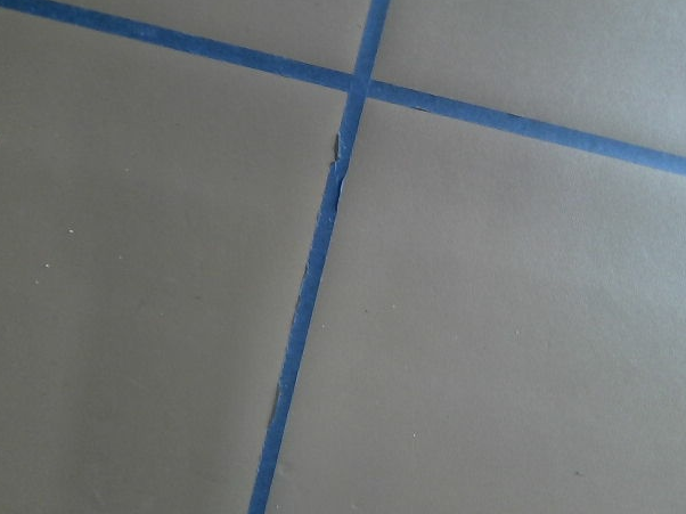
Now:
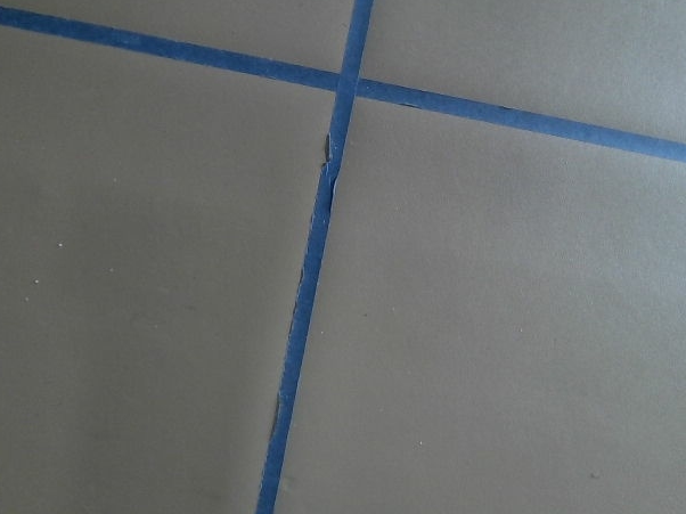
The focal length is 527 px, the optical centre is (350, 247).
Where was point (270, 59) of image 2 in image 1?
[284, 57]
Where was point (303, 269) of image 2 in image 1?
[308, 265]
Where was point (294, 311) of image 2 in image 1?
[298, 305]
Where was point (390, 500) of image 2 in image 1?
[382, 489]
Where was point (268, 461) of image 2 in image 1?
[267, 446]
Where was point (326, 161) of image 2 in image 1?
[335, 160]
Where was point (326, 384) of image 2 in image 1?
[326, 376]
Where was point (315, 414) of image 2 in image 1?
[313, 404]
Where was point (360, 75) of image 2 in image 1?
[372, 77]
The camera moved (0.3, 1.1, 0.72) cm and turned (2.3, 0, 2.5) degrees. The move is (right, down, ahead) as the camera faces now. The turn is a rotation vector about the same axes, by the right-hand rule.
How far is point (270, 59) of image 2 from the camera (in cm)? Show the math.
Same point in image 1: (284, 57)
Lens distortion: small
With the camera's turn undone = (284, 57) rotated by (-2.3, 0, -2.5) degrees = (277, 84)
Disparity in y = 84 − 59 = 25 px
Pixels from centre = 84 − 247 = -163 px
Depth = (focal length × move down − pixels from centre × move ahead) ÷ disparity = (527 × 1.1 − (-163) × 0.72) ÷ 25 = (579.7 − (-117.36)) ÷ 25 = 697.06 ÷ 25 = 27.9 cm
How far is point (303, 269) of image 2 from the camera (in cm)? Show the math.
Same point in image 1: (308, 265)
Lens distortion: small
With the camera's turn undone = (308, 265) rotated by (-2.3, 0, -2.5) degrees = (309, 288)
Disparity in y = 288 − 269 = 19 px
Pixels from centre = 288 − 247 = 41 px
Depth = (focal length × move down − pixels from centre × move ahead) ÷ disparity = (527 × 1.1 − 41 × 0.72) ÷ 19 = (579.7 − 29.52) ÷ 19 = 550.18 ÷ 19 = 29.0 cm
